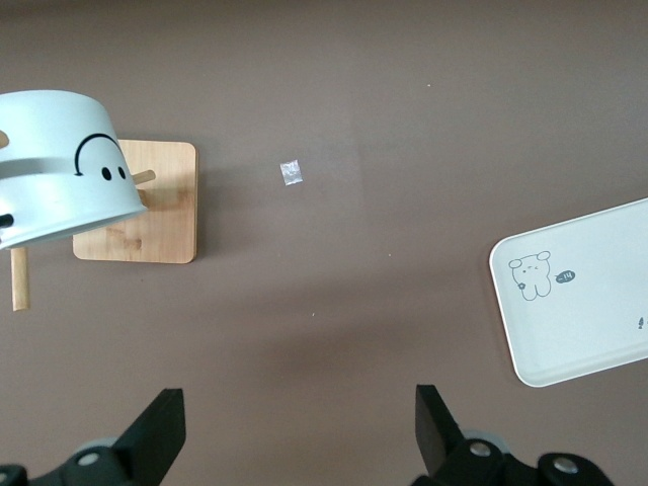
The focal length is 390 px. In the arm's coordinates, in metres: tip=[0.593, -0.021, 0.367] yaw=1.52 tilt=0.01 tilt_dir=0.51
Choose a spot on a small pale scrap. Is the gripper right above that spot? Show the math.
Small pale scrap: pixel (292, 172)
Spot straight below the gripper: (318, 266)
Error right in the picture ≈ -0.034 m
Error up in the picture ≈ 0.127 m
Picture right, in the arm's axes = (cos(yaw), sin(yaw)) = (cos(1.52), sin(1.52)) = (0.051, 0.999)
Picture up, in the arm's axes = (-sin(yaw), cos(yaw)) = (-0.999, 0.051)
Move = error right × picture right + error up × picture up = -0.034 × (0.051, 0.999) + 0.127 × (-0.999, 0.051) = (-0.129, -0.027) m
Goal = tip + move = (0.593, -0.021) + (-0.129, -0.027) = (0.464, -0.048) m
Distance to move = √((-0.129)² + (-0.027)²) = 0.132 m
Lined up (within 0.02 m)? 0.132 ≥ 0.02, so no
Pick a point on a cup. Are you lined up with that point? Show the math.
Cup: pixel (60, 168)
Spot straight below the gripper: (318, 266)
Error right in the picture ≈ -0.156 m
Error up in the picture ≈ 0.106 m
Picture right, in the arm's axes = (cos(yaw), sin(yaw)) = (cos(1.52), sin(1.52)) = (0.051, 0.999)
Picture up, in the arm's axes = (-sin(yaw), cos(yaw)) = (-0.999, 0.051)
Move = error right × picture right + error up × picture up = -0.156 × (0.051, 0.999) + 0.106 × (-0.999, 0.051) = (-0.114, -0.150) m
Goal = tip + move = (0.593, -0.021) + (-0.114, -0.150) = (0.479, -0.171) m
Distance to move = √((-0.114)² + (-0.150)²) = 0.188 m
Lined up (within 0.02 m)? 0.188 ≥ 0.02, so no
